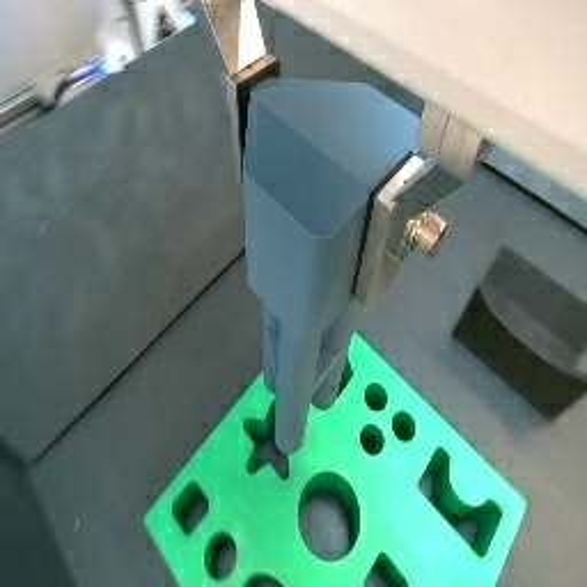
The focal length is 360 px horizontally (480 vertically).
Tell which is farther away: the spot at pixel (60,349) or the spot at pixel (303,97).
the spot at pixel (60,349)
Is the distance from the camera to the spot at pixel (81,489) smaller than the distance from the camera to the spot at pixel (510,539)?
no
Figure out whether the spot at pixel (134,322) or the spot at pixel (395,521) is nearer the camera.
the spot at pixel (395,521)
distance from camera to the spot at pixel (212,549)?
30.6 centimeters
